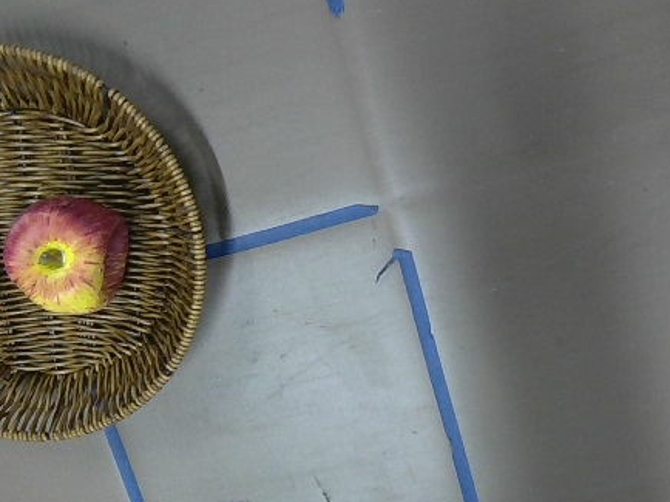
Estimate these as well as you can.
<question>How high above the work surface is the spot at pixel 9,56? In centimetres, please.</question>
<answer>Its height is 3 cm.</answer>
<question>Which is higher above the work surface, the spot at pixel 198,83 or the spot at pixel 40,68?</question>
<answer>It's the spot at pixel 40,68.</answer>
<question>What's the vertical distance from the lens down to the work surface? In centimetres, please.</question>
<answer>It's 46 cm up.</answer>
